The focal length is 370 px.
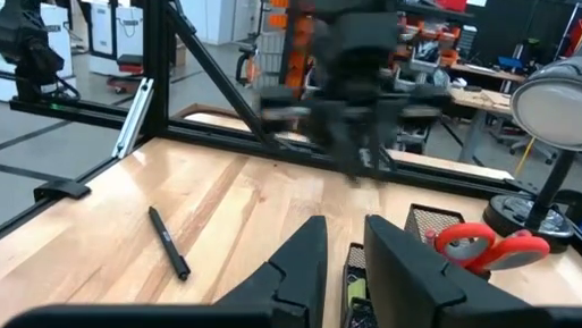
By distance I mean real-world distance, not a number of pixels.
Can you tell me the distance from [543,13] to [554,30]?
20.1 centimetres

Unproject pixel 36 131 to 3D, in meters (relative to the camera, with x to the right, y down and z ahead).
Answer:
(-1.695, -0.218, 2.517)

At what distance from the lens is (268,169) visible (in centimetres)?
62.7

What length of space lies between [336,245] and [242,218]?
127 mm

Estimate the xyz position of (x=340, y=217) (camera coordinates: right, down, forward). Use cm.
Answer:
(7.2, 7.6, 52.1)

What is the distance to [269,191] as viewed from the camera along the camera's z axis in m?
0.561

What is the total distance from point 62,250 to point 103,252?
0.127 feet

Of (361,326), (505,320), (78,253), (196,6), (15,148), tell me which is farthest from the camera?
(196,6)

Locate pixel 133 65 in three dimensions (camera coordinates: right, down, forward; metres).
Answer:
(-1.462, -0.917, 3.483)

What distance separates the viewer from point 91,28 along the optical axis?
3447 mm

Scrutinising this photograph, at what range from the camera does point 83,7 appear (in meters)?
3.387

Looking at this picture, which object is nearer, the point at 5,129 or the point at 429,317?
the point at 429,317

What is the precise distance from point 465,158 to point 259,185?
2338mm

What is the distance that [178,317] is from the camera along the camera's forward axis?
35 millimetres

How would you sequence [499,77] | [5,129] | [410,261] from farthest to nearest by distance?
[499,77] → [5,129] → [410,261]

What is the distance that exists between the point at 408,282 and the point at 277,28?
101.66 inches

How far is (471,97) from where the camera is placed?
2.267 m

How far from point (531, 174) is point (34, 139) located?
3687 millimetres

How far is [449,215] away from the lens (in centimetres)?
36.0

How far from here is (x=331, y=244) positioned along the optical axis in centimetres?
45.7

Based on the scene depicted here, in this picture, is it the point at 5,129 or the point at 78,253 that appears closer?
the point at 78,253

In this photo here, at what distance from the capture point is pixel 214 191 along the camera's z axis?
53.3 cm

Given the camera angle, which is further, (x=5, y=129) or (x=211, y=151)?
(x=5, y=129)
